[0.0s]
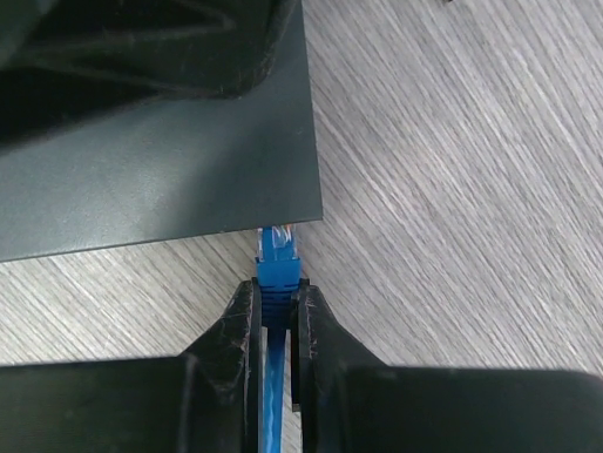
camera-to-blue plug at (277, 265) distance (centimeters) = 13.4
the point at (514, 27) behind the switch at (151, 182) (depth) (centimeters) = 3.7
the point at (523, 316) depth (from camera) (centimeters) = 17.3
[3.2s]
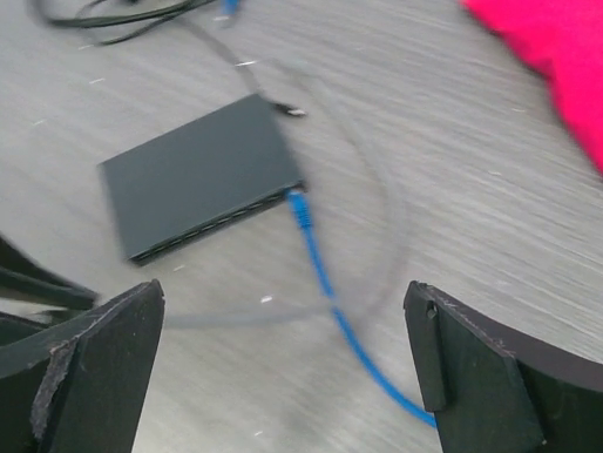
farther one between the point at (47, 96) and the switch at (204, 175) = point at (47, 96)
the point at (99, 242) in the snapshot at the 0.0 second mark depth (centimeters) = 11.9
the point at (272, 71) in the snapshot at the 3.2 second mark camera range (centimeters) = 44.3
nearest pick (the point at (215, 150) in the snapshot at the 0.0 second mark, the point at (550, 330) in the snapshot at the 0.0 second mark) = point at (215, 150) in the snapshot at the 0.0 second mark
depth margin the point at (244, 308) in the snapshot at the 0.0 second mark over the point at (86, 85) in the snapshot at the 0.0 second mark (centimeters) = 3.6
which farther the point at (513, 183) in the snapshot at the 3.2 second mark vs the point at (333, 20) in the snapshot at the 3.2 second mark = point at (333, 20) in the snapshot at the 3.2 second mark
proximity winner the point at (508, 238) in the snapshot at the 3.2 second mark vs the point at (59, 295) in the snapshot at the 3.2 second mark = point at (59, 295) in the snapshot at the 3.2 second mark
